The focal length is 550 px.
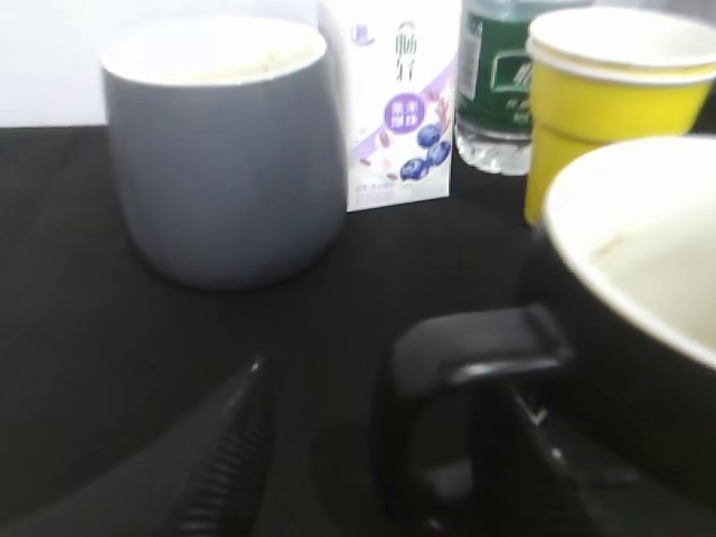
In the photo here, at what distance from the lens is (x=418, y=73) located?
0.768 ft

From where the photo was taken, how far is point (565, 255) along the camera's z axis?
107 millimetres

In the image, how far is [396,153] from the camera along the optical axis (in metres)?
0.251

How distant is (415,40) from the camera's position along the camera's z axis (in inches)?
8.95

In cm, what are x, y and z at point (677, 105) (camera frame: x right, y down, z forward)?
(11.2, -5.1, 19.6)

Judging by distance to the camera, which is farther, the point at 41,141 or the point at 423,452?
the point at 41,141

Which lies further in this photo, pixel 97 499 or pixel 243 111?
pixel 243 111

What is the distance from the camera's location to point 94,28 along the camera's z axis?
0.328m

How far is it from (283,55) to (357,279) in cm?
9.6

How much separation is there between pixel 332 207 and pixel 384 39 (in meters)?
0.072

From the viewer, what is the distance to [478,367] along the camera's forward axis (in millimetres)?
102

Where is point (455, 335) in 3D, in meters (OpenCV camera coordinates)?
(0.019, 0.017, 0.110)

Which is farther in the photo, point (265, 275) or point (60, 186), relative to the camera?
point (60, 186)

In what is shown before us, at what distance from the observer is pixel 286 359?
7.29 inches

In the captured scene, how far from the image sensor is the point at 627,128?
201mm

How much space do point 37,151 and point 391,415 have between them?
0.956ft

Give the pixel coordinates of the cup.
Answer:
(638, 280)

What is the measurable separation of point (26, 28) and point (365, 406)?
0.306 meters
